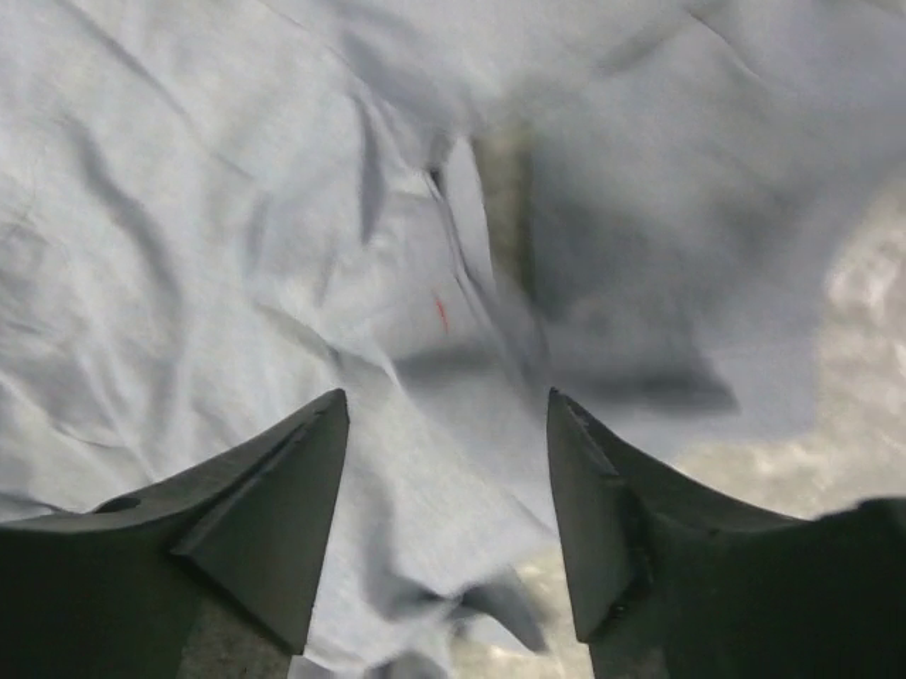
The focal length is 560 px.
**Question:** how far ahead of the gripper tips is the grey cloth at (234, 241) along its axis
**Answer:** 12.0 centimeters

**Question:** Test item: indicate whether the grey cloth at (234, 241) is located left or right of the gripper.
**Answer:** left

